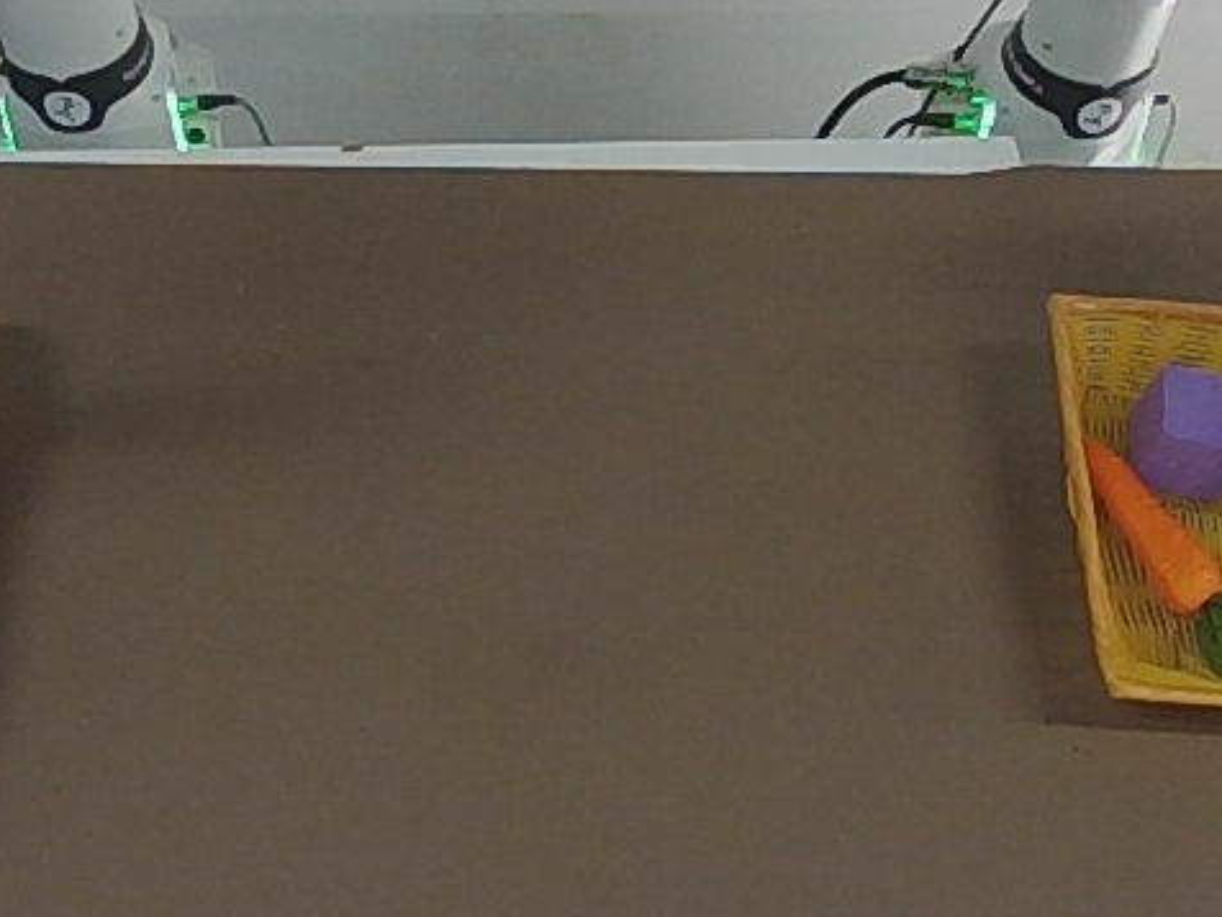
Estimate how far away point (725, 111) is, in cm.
202.3
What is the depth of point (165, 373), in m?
1.12
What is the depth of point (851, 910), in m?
0.90
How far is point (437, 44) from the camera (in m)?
1.92
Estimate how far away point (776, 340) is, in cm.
114.8
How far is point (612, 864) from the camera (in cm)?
91.6
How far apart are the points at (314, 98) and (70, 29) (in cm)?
75.8
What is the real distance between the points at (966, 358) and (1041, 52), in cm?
31.6
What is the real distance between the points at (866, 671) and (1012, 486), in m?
0.18
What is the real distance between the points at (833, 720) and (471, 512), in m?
0.27
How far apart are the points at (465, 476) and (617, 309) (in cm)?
18.8
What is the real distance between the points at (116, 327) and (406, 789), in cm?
42.6
